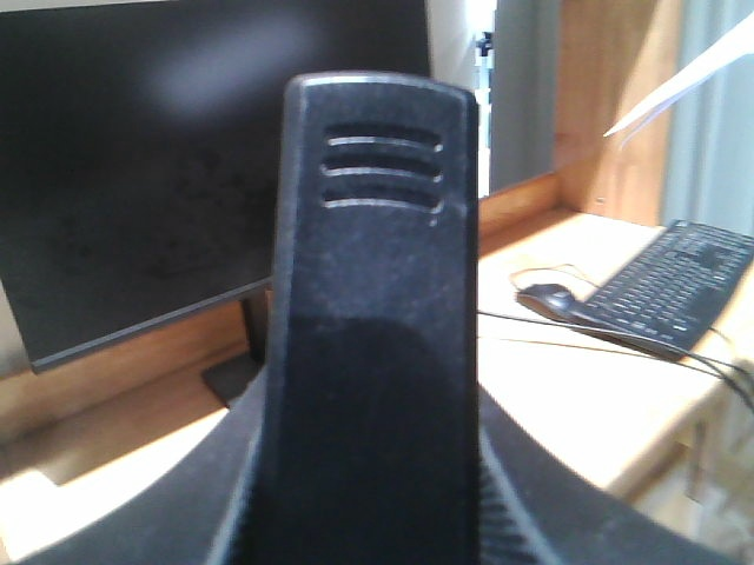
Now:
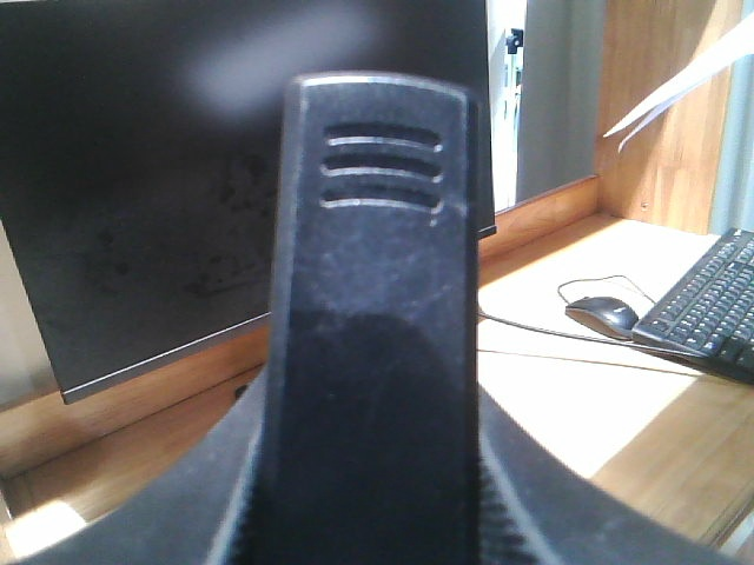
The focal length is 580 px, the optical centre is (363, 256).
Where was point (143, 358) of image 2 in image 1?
[106, 334]
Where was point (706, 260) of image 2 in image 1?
[646, 249]
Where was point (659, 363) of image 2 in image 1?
[591, 341]
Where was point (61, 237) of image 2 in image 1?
[28, 222]
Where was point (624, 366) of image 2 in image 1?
[560, 345]
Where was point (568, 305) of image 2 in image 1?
[518, 291]
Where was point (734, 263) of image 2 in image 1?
[672, 251]
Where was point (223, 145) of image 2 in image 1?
[178, 140]
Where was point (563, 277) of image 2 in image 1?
[517, 266]
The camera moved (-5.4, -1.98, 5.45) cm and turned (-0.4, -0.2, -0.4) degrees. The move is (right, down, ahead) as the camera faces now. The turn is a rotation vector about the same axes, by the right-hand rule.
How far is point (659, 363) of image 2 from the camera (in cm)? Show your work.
Same point in image 1: (591, 341)
Lens distortion: small
Without the rotation = (591, 341) rotated by (0.4, 0.2, 0.4) degrees = (593, 339)
Shift in x = 593 - 659 = -66 px
Pixels from centre = 593 - 363 = 230 px
Depth = (focal length * move right - pixels from centre * move ahead) / shift = (580 * (-5.4) - 230 * 5.45) / (-66) = (-3132 - 1253.5) / (-66) = -4385.5 / (-66) = 66.4 cm
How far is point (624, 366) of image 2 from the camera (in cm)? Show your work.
Same point in image 1: (560, 345)
Lens distortion: small
Without the rotation = (560, 345) rotated by (0.4, 0.2, 0.4) degrees = (561, 342)
Shift in x = 561 - 624 = -63 px
Pixels from centre = 561 - 363 = 198 px
Depth = (focal length * move right - pixels from centre * move ahead) / shift = (580 * (-5.4) - 198 * 5.45) / (-63) = (-3132 - 1079.1) / (-63) = -4211.1 / (-63) = 66.8 cm
